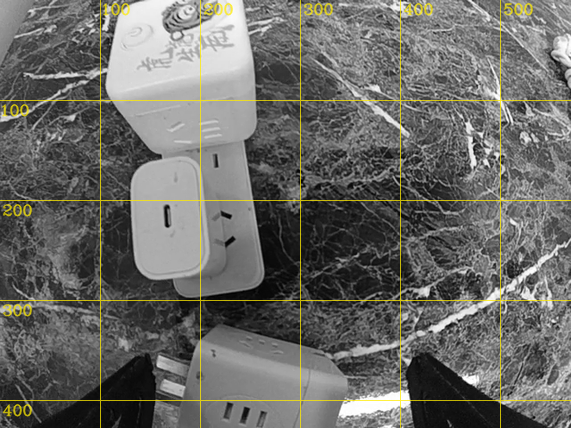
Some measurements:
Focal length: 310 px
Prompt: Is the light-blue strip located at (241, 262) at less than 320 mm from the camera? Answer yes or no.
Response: yes

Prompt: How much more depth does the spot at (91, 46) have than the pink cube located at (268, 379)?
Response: about 101 mm

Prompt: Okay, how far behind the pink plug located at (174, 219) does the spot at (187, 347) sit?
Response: about 55 mm

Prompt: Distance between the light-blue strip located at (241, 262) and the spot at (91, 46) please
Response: about 225 mm

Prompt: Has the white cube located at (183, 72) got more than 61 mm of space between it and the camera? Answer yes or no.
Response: yes

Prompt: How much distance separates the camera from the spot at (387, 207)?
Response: about 176 mm

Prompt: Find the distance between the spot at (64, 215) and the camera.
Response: about 167 mm

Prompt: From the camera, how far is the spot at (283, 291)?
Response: about 163 mm

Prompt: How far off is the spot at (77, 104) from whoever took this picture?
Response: about 186 mm

